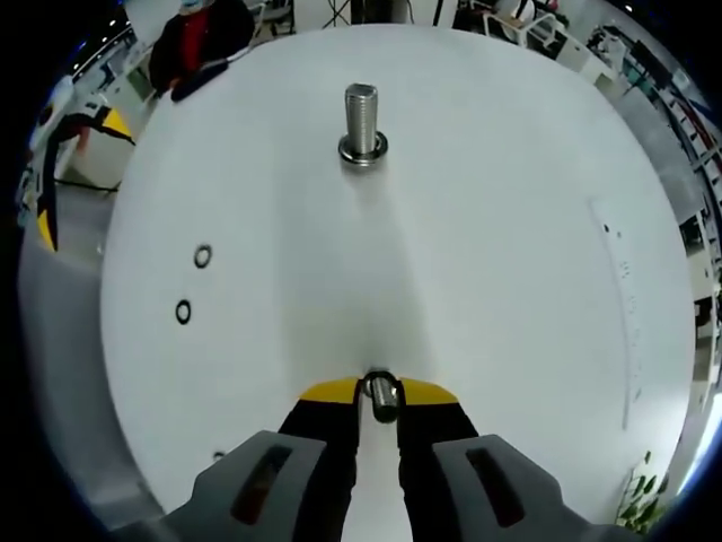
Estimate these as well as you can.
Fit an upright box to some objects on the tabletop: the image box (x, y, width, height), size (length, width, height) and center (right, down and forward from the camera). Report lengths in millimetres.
- silver metal bolt: [338, 84, 50, 82]; [34, 22, 67]; [1, -87, 138] mm

